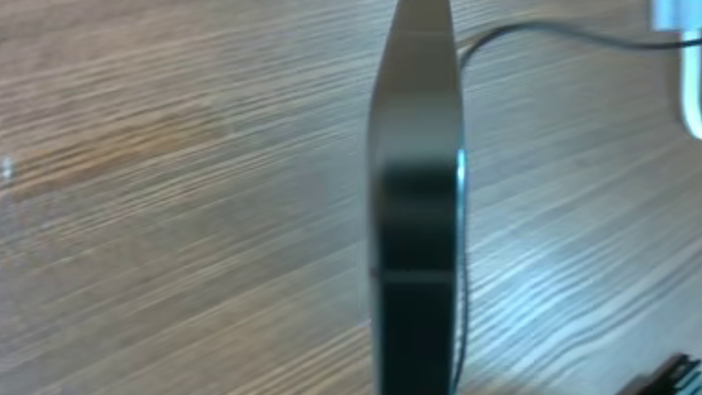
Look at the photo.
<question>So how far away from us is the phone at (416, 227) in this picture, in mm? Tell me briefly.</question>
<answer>The depth of the phone at (416, 227) is 57 mm.</answer>
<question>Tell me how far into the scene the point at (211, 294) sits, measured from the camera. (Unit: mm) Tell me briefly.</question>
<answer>Looking through the camera, the point at (211, 294) is about 291 mm away.</answer>
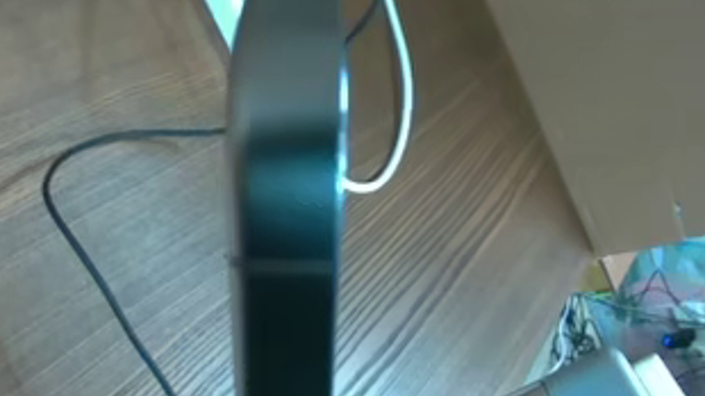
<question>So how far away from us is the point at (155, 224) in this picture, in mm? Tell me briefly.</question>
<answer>The depth of the point at (155, 224) is 474 mm.</answer>
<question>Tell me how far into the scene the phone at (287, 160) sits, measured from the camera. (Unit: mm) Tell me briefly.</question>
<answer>Looking through the camera, the phone at (287, 160) is about 55 mm away.</answer>
